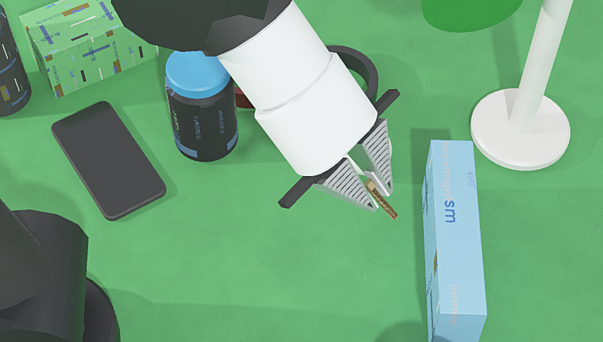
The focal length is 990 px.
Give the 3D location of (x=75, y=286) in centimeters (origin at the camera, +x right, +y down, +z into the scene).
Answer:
(-19.0, 9.6, 83.0)

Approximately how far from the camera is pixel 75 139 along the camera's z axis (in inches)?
41.74

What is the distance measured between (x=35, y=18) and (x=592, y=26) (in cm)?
64.0

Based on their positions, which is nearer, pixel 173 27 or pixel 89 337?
pixel 173 27

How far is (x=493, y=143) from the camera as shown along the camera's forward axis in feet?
3.447

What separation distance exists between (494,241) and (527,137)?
13.1 cm

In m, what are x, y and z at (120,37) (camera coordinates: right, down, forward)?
(-0.198, -0.146, 1.084)

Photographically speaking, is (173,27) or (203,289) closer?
(173,27)

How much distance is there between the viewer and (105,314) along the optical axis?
91.1 cm

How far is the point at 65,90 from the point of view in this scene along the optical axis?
1101 millimetres

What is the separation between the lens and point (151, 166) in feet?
3.413

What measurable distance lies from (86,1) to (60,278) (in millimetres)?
391

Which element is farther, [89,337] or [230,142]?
[230,142]

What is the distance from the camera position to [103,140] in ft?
3.477

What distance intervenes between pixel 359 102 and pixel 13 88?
48.8 cm

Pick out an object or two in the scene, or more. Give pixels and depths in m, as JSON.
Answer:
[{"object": "bolt", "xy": [378, 197], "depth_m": 0.760}, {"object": "box", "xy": [453, 244], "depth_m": 0.892}]

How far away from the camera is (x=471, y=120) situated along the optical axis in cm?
107.9

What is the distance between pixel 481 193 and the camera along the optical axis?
103.1 cm
